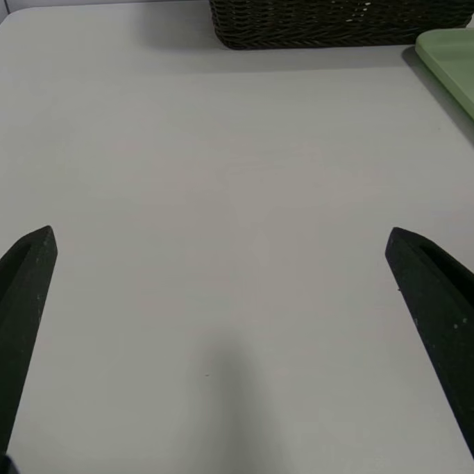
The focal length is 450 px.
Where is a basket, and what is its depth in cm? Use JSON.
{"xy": [257, 23], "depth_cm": 41.6}
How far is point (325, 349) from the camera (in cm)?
20.0
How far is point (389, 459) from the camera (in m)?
0.17
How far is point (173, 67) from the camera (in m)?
0.42
